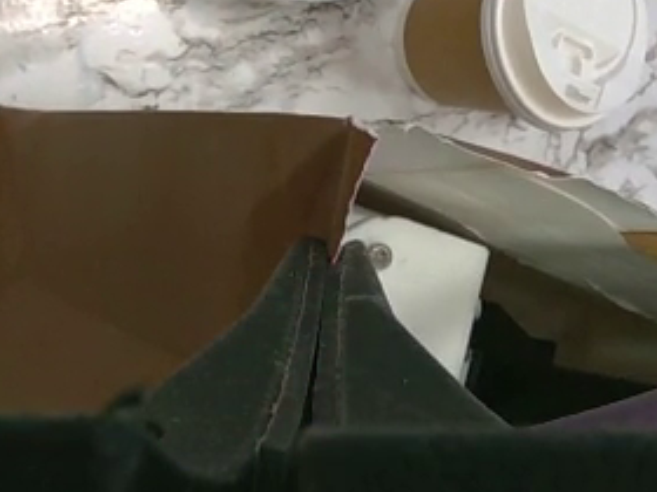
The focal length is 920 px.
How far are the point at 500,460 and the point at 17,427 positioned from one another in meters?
0.02

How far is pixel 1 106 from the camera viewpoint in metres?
0.35

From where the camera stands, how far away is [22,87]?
361 mm

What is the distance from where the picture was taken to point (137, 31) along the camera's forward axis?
38.2cm

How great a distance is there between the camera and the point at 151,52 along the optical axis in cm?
38.6

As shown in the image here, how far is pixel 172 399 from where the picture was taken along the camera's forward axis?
0.09 m

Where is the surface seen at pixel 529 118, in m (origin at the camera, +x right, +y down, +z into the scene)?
(0.086, -0.055, 0.386)

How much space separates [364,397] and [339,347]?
0.045 ft

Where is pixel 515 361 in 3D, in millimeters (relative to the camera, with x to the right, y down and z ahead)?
(48, 29, 239)

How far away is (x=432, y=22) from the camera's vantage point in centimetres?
41.7

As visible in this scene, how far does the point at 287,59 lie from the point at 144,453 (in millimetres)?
391

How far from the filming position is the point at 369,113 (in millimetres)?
448

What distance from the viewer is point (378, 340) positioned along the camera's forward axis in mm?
101

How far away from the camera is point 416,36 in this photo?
0.43 metres

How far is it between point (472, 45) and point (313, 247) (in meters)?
0.27

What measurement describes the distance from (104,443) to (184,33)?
37.2 centimetres

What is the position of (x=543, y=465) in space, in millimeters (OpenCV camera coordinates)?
(8, 8, 33)

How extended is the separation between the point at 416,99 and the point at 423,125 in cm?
1.4
